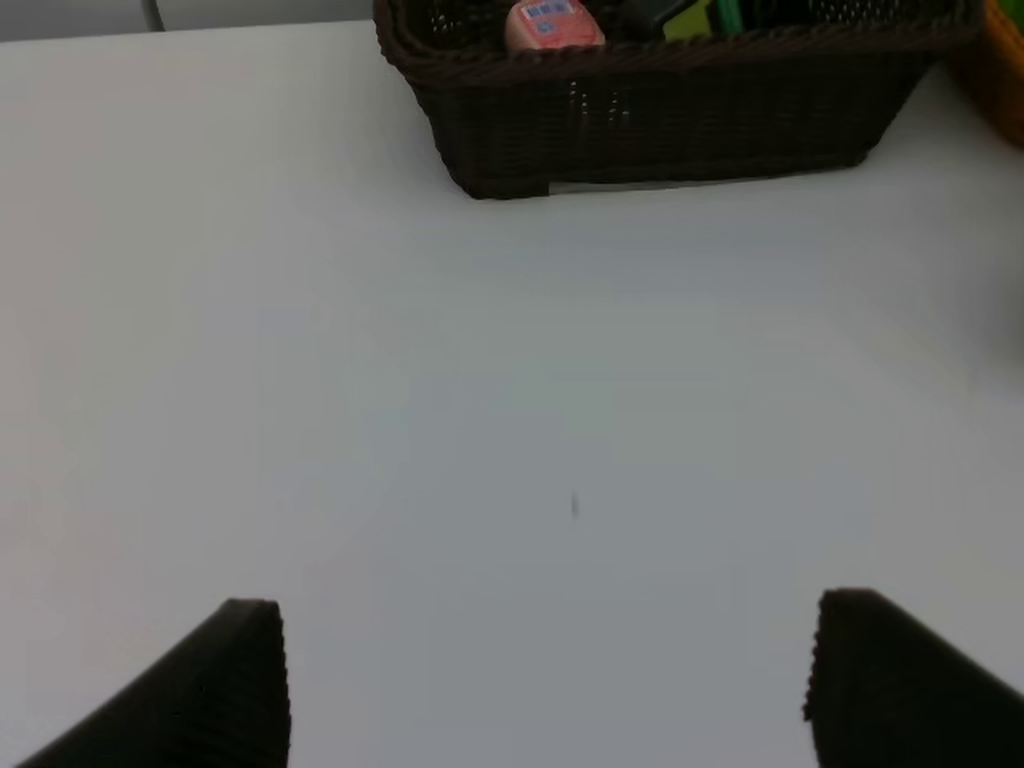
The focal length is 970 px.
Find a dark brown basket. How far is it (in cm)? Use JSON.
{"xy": [672, 120], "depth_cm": 50.9}
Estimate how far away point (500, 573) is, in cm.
41.3
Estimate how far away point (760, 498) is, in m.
0.433
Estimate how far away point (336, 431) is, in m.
0.457
